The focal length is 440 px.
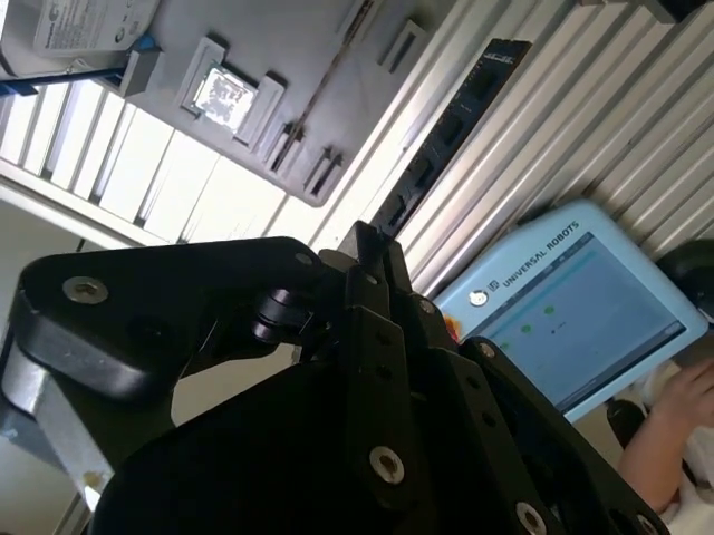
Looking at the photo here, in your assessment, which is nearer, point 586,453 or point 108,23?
point 586,453

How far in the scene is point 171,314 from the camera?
7.7 cm

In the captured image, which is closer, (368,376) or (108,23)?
(368,376)

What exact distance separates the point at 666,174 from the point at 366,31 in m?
0.28

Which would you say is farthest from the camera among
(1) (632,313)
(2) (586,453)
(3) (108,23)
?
(1) (632,313)

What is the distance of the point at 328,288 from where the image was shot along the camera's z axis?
4.39 inches

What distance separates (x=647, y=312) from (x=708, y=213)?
0.10 meters

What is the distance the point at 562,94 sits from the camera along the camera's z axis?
0.34m

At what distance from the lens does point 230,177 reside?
36.8 cm

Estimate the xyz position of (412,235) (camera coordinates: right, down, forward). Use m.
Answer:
(0.050, -0.028, 0.399)

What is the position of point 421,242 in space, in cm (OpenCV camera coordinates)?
(5.9, -2.2, 40.3)

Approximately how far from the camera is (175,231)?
39.0 cm

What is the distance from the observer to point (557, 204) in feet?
1.27

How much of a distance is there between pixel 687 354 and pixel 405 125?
2.198ft

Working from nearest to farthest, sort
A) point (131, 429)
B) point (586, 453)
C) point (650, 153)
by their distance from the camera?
1. point (131, 429)
2. point (586, 453)
3. point (650, 153)

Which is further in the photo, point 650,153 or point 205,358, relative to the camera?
point 650,153

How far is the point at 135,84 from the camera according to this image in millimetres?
297

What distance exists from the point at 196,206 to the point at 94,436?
34.2cm

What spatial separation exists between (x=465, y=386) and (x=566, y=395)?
44.1 cm

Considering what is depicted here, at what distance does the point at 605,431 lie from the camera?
2.605 feet

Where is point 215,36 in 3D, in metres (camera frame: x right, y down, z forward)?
(-0.099, -0.163, 0.308)

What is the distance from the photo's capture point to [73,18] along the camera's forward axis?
21.2cm

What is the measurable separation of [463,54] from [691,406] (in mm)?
681
